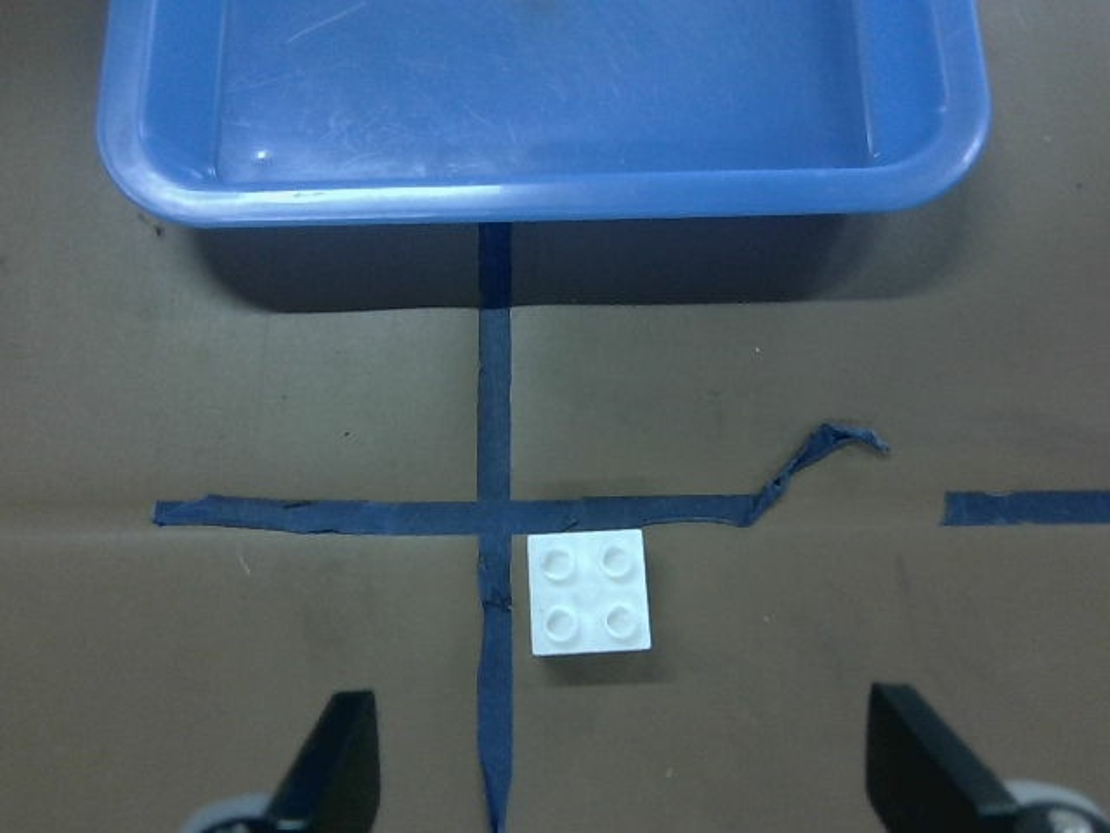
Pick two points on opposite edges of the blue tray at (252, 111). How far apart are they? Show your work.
Real span ~ 26.1 cm
Edges: (99, 112), (987, 112)
Span in the image = 987 - 99 = 888 px
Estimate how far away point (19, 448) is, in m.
0.248
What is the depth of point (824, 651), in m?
0.233
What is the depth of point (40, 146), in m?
0.271
